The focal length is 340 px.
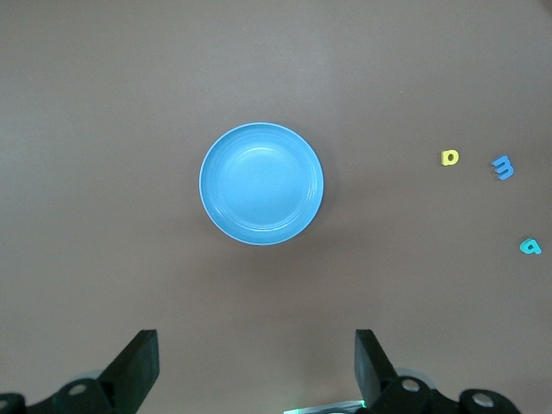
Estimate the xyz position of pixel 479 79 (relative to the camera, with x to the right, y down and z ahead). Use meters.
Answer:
(0.313, -0.204, 0.516)

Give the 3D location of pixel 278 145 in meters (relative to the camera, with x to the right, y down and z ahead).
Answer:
(-0.001, -0.104, 0.531)

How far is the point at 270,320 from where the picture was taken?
1.999 ft

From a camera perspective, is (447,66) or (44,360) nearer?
(447,66)

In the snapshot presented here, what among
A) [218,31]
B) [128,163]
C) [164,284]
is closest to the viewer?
[218,31]

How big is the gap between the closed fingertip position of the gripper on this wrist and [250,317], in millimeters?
465

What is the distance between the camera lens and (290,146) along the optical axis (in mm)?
529

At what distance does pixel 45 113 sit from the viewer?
1.724 ft

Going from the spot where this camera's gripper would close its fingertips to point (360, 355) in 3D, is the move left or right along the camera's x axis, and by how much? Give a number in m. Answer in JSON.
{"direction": "right", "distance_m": 0.045}

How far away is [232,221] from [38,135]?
0.341 metres

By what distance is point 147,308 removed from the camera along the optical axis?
1.980 feet

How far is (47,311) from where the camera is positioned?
0.605 meters

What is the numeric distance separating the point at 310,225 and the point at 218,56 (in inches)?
11.97

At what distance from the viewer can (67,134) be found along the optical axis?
0.533 meters

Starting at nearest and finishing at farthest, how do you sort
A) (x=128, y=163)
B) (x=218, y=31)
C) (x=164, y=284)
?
(x=218, y=31), (x=128, y=163), (x=164, y=284)

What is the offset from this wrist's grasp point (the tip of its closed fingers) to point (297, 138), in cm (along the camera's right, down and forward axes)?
(3.9, -17.3, 35.0)

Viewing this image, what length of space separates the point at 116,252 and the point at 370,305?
460 millimetres

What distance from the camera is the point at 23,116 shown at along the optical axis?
0.527m

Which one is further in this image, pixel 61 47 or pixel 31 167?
pixel 31 167

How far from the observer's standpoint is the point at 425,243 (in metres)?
0.576

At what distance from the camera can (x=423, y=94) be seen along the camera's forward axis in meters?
0.521

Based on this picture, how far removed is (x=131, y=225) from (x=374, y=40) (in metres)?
0.492

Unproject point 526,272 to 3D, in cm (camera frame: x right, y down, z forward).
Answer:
(44.1, 11.1, 58.9)

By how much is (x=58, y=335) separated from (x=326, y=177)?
1.872 feet

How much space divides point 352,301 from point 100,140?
507 mm

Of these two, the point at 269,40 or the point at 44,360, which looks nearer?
the point at 269,40

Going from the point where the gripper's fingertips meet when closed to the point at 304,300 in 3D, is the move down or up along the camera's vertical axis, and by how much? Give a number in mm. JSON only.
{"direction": "down", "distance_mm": 99}
